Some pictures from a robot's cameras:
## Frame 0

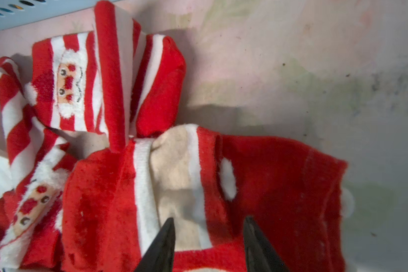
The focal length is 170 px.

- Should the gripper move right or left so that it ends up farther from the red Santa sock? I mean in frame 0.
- right
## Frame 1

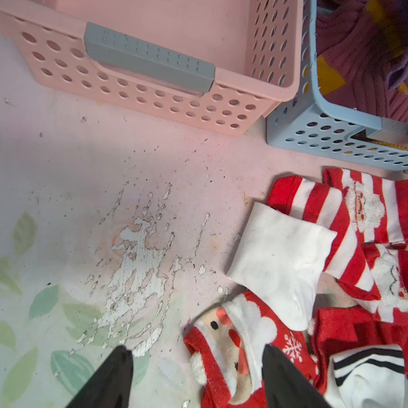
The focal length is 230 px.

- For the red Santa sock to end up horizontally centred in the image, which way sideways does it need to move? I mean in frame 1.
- left
